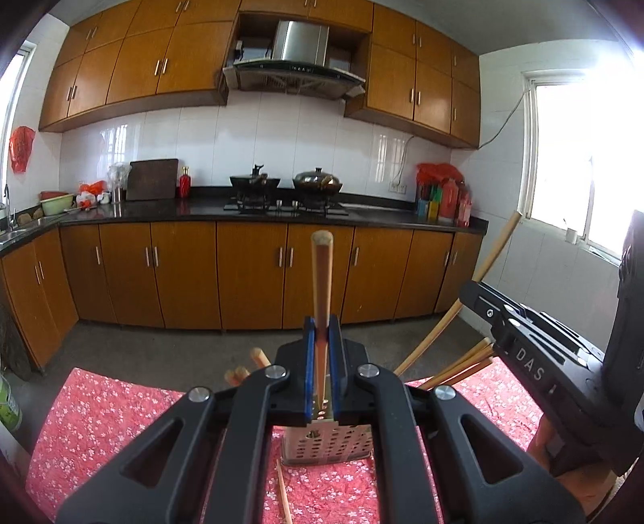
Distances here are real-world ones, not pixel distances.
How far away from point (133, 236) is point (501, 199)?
2.411 m

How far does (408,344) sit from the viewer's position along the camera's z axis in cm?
150.5

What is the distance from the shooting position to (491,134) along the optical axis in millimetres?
1438

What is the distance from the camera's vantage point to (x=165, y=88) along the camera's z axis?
3.072 feet

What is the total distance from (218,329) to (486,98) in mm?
2691

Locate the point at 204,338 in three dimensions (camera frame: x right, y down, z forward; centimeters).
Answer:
(-70.4, 45.3, 132.6)

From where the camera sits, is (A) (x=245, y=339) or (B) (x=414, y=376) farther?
(A) (x=245, y=339)

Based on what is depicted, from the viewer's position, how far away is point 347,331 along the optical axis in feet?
5.207

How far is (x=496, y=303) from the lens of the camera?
129mm

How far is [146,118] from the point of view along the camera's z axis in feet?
4.013

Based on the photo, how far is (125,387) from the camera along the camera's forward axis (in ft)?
0.961

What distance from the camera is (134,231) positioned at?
3.339ft

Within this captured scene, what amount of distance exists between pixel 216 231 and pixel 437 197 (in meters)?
1.643

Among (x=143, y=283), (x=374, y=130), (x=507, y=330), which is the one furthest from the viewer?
(x=374, y=130)

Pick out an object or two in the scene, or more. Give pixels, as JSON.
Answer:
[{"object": "kitchen counter", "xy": [382, 212]}]

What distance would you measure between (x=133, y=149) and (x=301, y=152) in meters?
1.281

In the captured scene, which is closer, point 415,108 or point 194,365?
point 194,365

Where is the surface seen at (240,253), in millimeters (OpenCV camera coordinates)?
(-417, -51, 1229)
